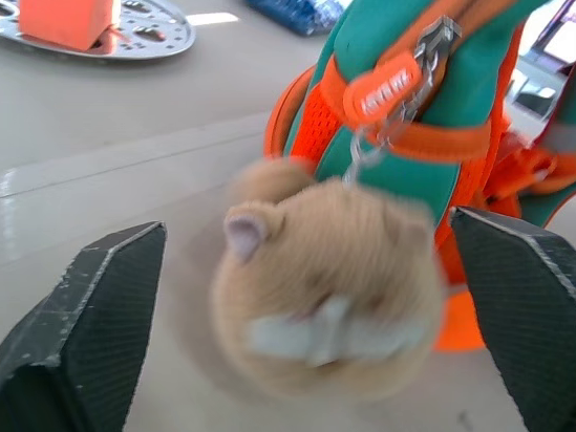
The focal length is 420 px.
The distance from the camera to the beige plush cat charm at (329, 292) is 11.7 cm.
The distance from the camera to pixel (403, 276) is 12.1 cm.
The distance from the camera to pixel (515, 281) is 7.8 cm.
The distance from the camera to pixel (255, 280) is 12.0 cm.
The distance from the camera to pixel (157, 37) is 35.7 cm.
